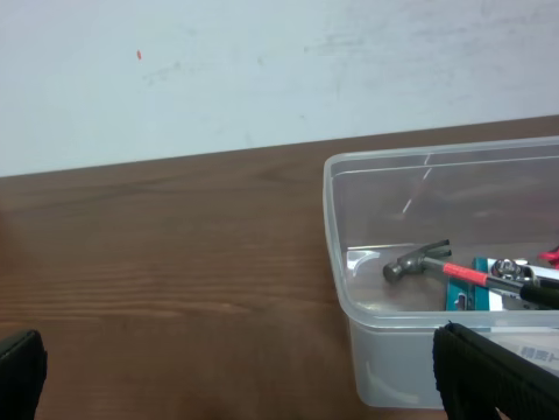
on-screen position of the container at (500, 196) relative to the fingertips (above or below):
above
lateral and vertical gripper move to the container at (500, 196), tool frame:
right: 0.22 m; down: 0.06 m
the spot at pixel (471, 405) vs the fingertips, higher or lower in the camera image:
lower
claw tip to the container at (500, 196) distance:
0.33 m
